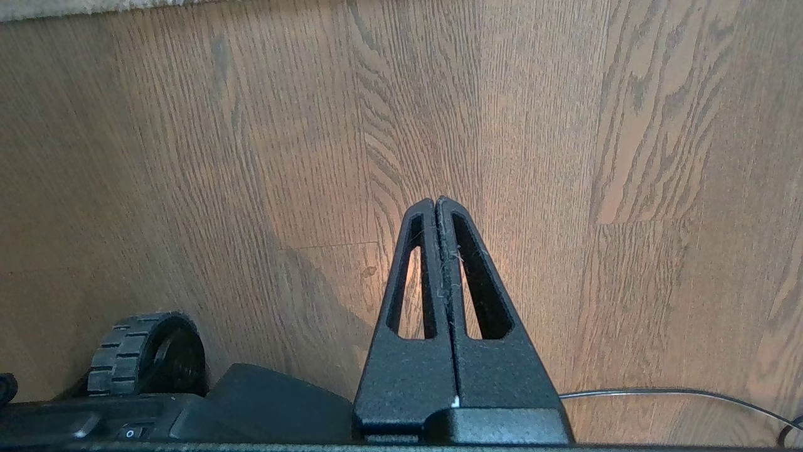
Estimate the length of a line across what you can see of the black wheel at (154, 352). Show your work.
Physical size ≈ 12.1 cm
Opposite edges: (95, 354), (203, 352)
Size in the image = √((203 - 95)² + (354 - 352)²) = 108 px
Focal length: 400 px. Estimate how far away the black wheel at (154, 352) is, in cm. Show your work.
Depth = focal length × physical size / size in the image = 400 × 12.1 / 108 = 44.8 cm
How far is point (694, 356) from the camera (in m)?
0.550
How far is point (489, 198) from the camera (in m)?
0.462
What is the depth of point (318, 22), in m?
0.396
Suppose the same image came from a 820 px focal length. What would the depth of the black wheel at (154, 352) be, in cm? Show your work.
Depth = focal length × physical size / size in the image = 820 × 12.1 / 108 = 91.9 cm
